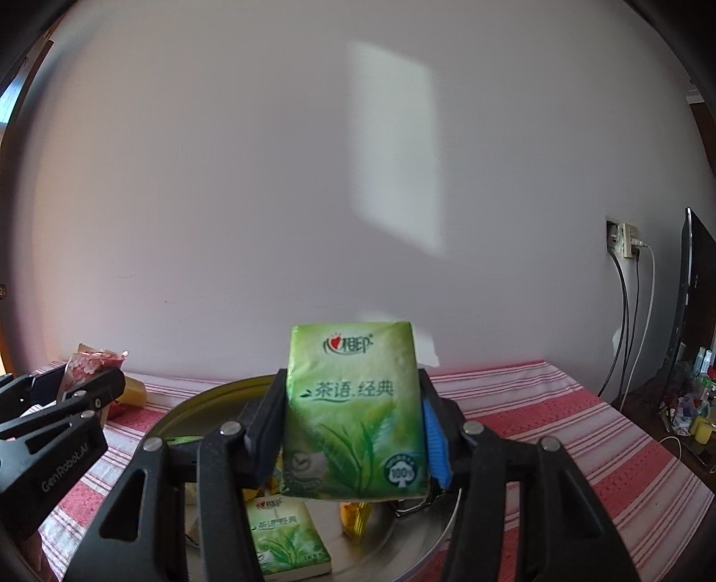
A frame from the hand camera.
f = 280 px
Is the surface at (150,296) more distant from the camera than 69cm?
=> No.
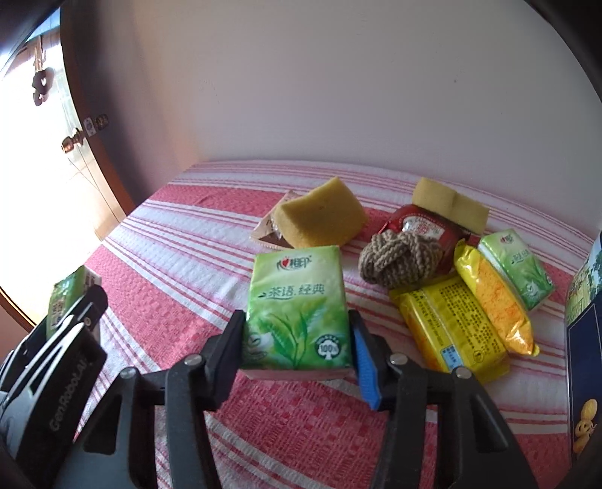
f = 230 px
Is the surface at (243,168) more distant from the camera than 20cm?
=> Yes.
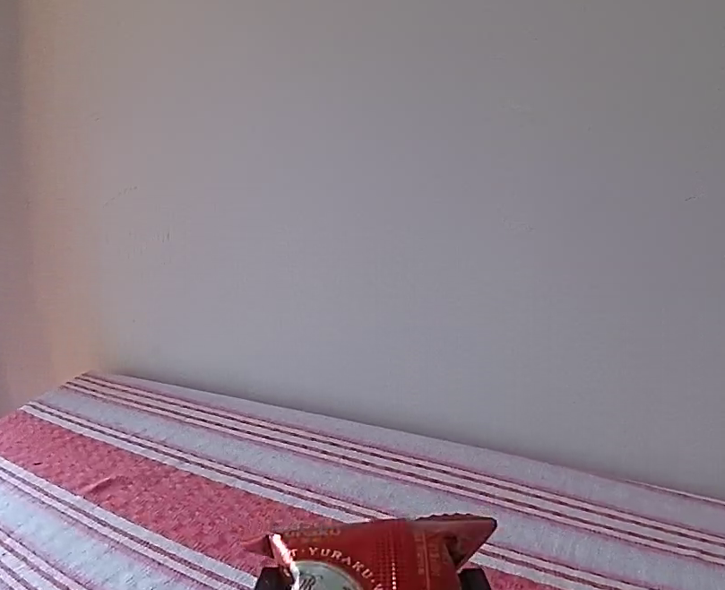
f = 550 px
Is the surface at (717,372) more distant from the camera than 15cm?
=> Yes.
